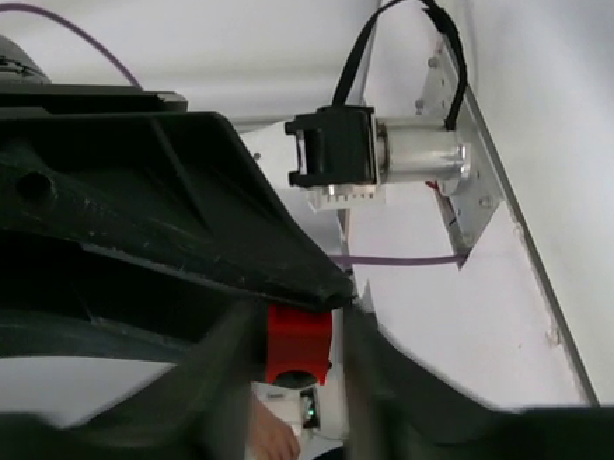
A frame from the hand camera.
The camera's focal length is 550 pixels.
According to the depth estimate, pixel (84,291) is 15.7 centimeters from the camera.
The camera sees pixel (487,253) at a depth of 50.3 centimeters.
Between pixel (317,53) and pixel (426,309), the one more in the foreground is pixel (426,309).
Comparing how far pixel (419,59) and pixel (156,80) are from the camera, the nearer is pixel (419,59).
